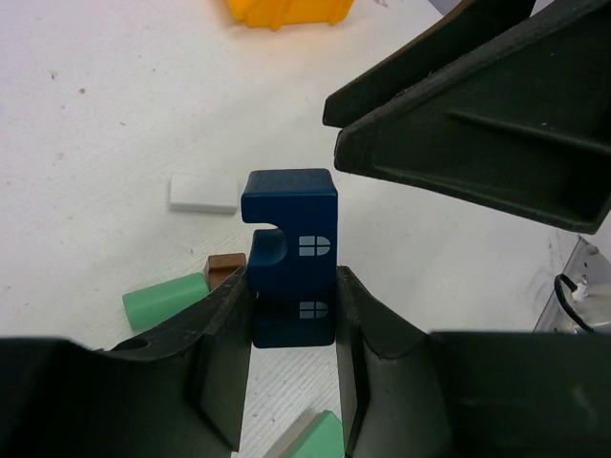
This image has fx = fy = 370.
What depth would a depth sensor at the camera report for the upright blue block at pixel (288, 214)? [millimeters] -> 115 millimeters
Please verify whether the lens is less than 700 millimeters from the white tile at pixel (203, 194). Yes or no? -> Yes
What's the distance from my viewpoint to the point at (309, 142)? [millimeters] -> 411 millimeters
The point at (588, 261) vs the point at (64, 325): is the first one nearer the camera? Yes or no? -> No
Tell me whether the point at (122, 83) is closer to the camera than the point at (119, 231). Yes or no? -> No
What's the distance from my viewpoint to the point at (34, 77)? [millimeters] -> 327 millimeters
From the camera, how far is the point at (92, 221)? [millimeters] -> 300 millimeters
